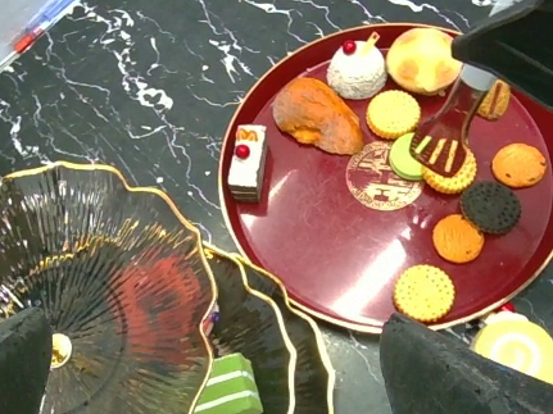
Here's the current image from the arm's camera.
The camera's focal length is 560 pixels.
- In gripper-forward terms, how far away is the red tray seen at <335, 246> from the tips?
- To be level with the red tray seen at <335, 246>, the gripper must still advance 23.9 cm.
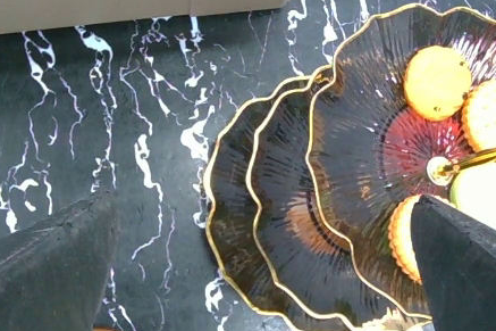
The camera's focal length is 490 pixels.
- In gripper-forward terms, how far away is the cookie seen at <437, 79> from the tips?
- To be level with the cookie seen at <437, 79>, the gripper must still advance 12.0 cm.
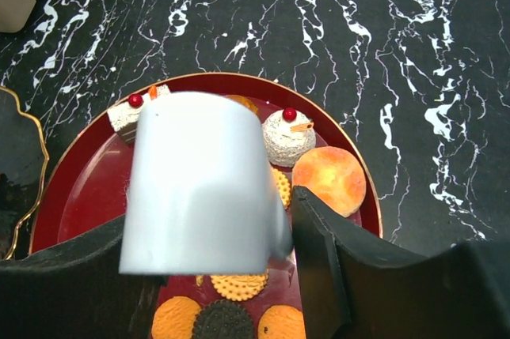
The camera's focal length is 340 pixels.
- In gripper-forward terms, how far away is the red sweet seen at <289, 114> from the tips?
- To be level with the red sweet seen at <289, 114>, the gripper must still advance 14.5 cm.
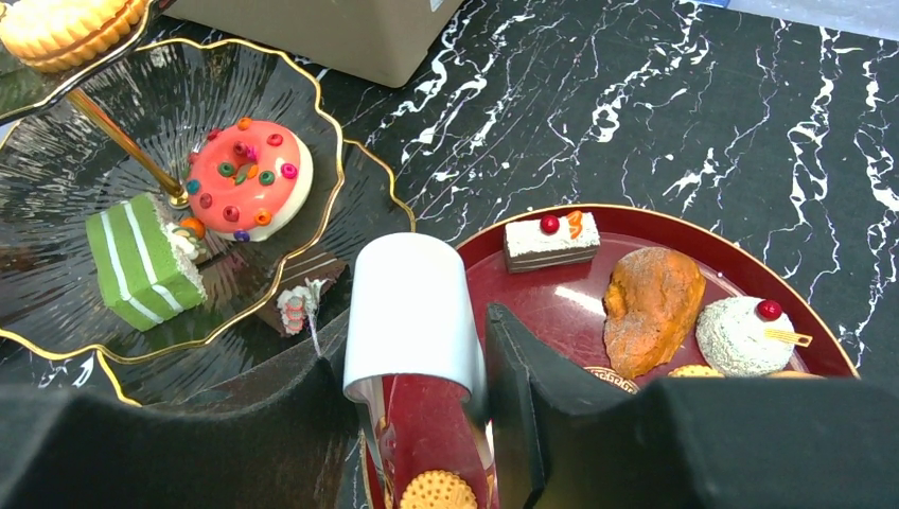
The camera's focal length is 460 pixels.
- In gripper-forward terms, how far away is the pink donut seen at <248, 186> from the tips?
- To be level with the pink donut seen at <248, 186>, the gripper must still advance 9.5 cm.
